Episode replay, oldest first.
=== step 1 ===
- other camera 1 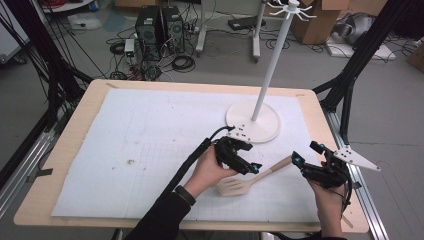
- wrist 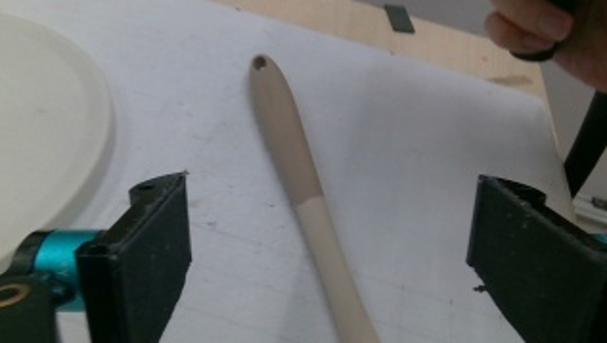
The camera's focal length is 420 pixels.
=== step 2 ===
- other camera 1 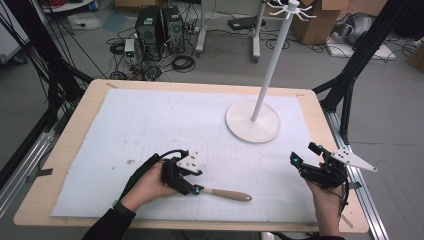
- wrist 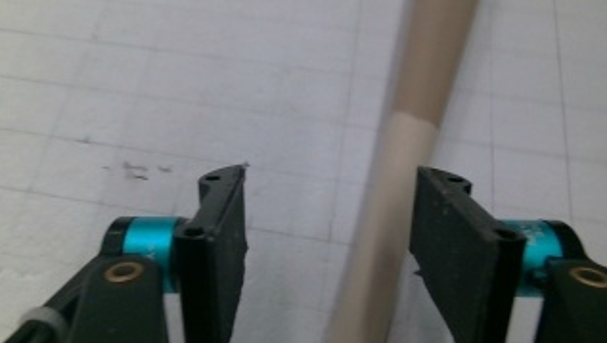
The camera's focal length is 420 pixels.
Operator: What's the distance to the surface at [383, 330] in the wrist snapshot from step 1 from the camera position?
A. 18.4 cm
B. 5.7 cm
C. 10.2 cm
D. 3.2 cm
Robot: A
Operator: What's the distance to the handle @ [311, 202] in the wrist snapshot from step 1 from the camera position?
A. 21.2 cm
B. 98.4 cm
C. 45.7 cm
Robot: A
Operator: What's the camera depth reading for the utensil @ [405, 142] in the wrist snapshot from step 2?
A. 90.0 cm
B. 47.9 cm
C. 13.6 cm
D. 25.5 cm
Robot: C
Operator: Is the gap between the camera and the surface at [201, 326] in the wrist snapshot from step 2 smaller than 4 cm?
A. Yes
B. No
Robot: B
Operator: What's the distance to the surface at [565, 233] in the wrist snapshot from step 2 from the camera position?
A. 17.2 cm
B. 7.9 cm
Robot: B
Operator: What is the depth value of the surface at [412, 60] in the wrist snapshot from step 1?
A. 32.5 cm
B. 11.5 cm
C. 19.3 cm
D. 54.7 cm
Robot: A
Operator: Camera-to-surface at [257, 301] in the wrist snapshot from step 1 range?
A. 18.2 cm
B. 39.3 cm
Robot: A
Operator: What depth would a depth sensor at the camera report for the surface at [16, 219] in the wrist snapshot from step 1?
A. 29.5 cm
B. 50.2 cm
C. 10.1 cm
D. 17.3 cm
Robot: D
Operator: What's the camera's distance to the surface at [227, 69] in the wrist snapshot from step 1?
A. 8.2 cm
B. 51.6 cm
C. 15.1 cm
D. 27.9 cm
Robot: D
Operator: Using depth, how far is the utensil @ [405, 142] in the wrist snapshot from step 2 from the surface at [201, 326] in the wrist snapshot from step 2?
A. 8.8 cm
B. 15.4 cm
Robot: A
